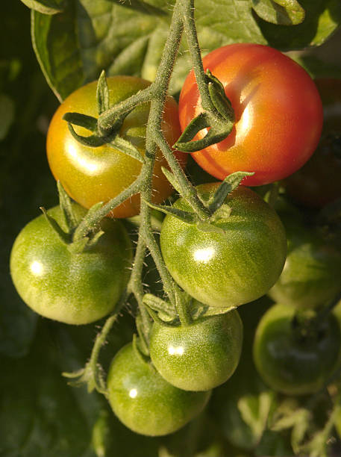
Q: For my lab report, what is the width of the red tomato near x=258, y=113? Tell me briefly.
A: Close to 6.0 cm.
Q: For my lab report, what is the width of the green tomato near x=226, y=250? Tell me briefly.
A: Close to 5.0 cm.
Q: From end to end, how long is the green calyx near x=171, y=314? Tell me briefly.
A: I'd put the green calyx near x=171, y=314 at 4.0 cm.
